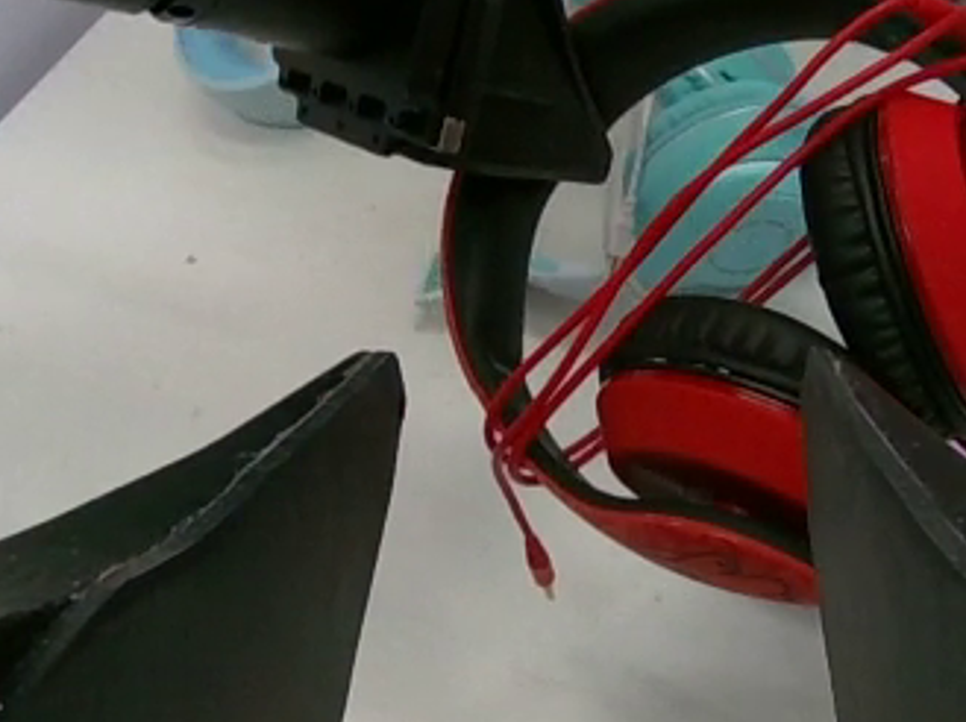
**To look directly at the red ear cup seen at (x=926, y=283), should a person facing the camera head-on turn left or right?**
Left.

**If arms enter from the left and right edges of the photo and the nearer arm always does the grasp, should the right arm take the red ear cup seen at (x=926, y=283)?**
Yes.

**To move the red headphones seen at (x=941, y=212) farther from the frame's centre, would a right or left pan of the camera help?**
Left.

